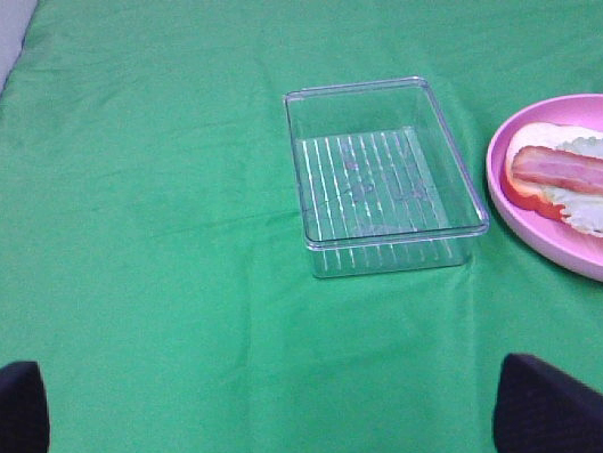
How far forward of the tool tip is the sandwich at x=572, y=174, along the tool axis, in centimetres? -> 33.5 centimetres
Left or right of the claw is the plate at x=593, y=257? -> Right
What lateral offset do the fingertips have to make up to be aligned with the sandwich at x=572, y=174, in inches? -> 9.6 inches to the right
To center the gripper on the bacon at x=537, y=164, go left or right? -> Right
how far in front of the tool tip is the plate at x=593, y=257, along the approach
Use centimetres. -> 29.3 centimetres
